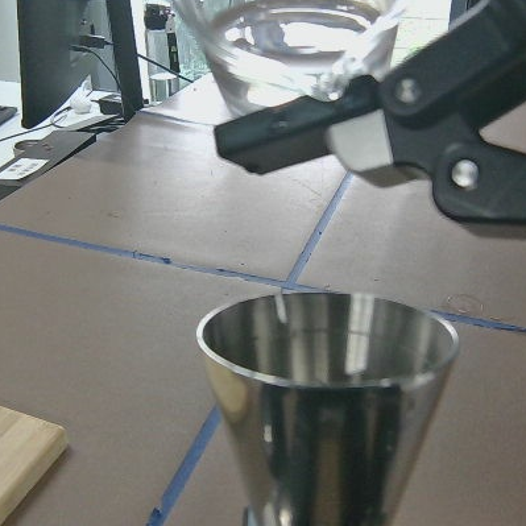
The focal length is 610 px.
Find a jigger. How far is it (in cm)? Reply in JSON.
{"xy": [357, 397], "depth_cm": 17.7}
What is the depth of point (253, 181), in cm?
82.8
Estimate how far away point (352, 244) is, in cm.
68.1
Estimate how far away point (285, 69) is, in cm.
15.0
